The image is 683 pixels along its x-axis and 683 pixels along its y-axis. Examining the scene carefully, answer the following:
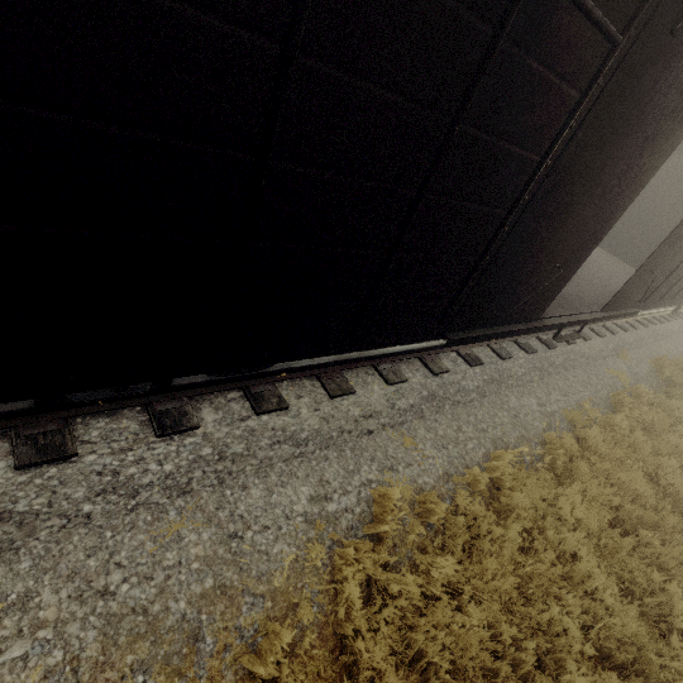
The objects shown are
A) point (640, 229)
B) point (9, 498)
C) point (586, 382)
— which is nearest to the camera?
point (9, 498)

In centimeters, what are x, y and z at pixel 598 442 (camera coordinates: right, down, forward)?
(451, 178, 698)

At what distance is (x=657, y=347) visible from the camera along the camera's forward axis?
1285 cm

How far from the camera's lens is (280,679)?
3.18 meters

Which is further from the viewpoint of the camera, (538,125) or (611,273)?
(611,273)

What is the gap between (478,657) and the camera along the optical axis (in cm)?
372

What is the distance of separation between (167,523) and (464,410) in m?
4.46

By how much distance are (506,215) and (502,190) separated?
347mm

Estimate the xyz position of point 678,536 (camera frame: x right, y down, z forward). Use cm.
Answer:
(490, 286, 576)

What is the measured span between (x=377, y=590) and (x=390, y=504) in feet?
2.72

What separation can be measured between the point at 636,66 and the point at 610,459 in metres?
5.85

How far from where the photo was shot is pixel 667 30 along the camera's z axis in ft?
10.9

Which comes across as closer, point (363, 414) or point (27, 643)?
point (27, 643)

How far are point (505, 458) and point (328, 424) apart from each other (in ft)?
8.71

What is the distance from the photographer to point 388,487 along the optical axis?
15.0ft

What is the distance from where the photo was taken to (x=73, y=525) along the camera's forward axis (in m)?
3.15

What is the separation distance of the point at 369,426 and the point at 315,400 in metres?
0.79

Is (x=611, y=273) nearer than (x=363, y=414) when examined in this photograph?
No

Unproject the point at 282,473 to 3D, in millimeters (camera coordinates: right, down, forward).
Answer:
(-612, 1392, 4212)

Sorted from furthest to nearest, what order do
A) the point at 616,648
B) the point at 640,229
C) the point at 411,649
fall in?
the point at 640,229, the point at 616,648, the point at 411,649

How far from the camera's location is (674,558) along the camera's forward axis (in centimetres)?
561

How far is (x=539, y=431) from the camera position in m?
6.71

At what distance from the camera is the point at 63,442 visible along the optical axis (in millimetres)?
3439
